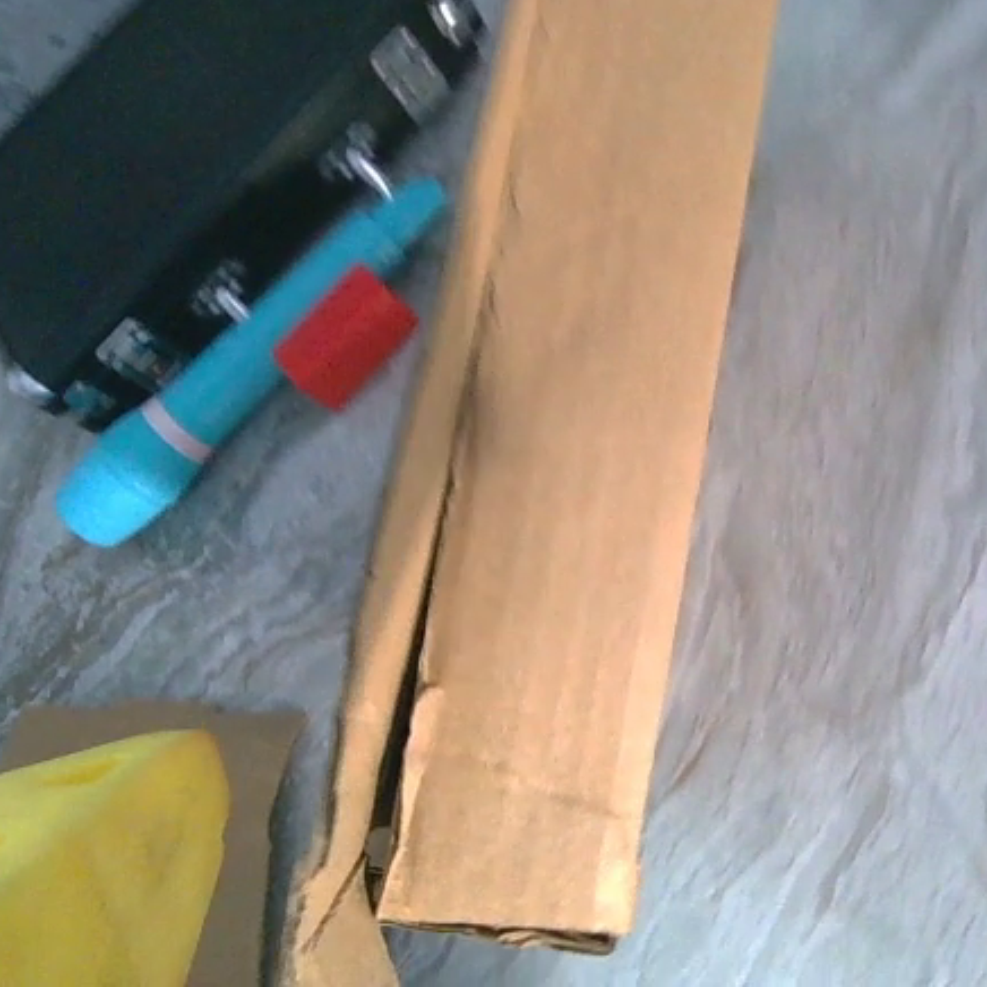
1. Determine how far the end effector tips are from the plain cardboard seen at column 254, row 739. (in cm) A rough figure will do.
Around 31 cm.
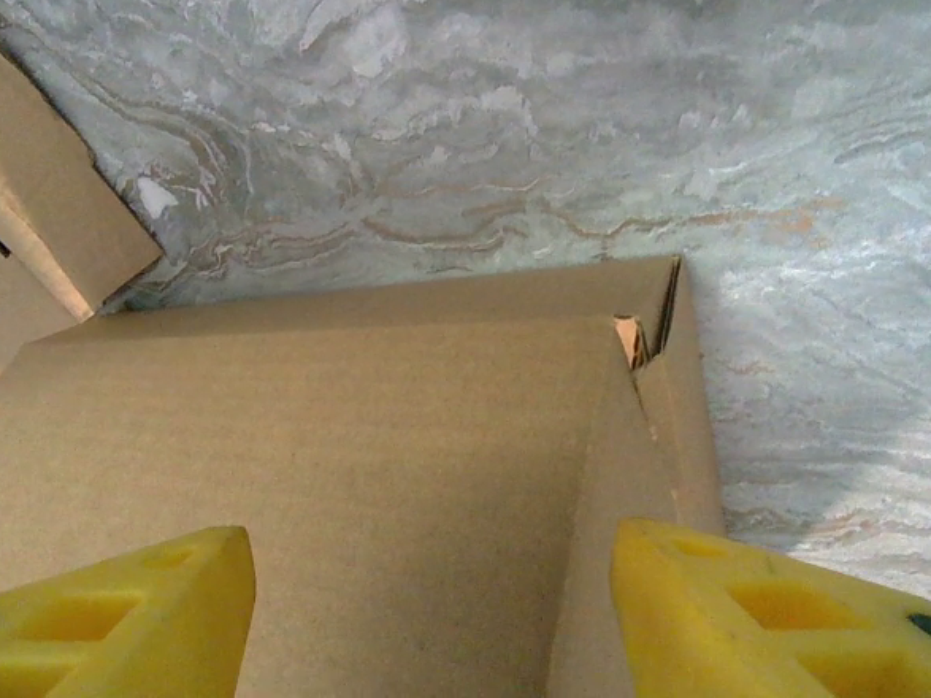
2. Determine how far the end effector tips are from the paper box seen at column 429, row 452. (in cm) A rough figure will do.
Around 4 cm.
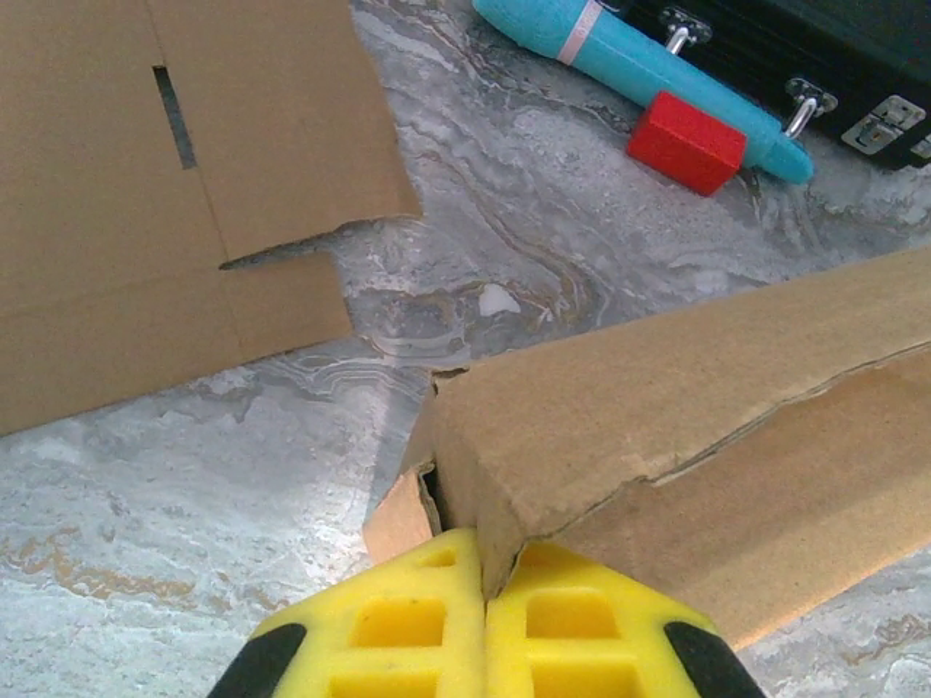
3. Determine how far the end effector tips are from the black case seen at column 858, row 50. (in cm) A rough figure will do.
Around 40 cm.
